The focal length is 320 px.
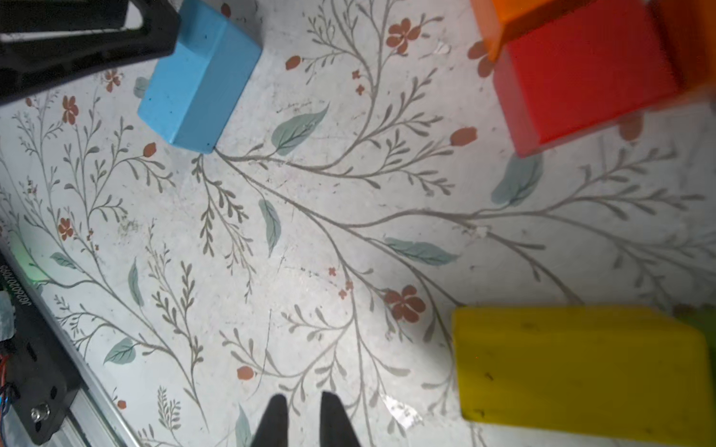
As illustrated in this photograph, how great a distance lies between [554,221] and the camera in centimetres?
12.7

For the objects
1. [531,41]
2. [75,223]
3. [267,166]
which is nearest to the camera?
[531,41]

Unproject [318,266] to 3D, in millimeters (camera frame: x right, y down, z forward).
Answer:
(-20, 19, 149)

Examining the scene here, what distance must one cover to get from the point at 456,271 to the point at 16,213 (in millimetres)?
312

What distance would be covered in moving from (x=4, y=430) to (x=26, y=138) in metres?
0.226

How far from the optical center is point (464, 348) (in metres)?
0.108

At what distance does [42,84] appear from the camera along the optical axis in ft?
0.279

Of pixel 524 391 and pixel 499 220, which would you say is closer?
pixel 524 391

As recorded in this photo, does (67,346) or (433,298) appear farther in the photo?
(67,346)

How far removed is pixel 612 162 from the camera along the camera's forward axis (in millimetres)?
123

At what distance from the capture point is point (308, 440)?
153 millimetres

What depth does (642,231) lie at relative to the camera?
121mm

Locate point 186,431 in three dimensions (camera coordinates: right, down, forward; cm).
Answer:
(-10.0, 11.4, 17.2)

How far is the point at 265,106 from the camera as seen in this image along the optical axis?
15.5 centimetres

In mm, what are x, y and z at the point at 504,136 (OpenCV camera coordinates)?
(53, -30, 130)

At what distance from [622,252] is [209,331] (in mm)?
180

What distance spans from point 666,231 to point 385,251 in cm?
8.9

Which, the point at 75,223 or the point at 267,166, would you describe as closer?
the point at 267,166

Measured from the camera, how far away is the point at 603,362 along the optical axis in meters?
0.100

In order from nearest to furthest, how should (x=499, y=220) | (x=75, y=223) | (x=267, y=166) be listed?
(x=499, y=220) → (x=267, y=166) → (x=75, y=223)

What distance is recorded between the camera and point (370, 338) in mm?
144

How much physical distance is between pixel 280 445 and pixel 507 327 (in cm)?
7.5

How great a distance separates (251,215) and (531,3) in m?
0.129
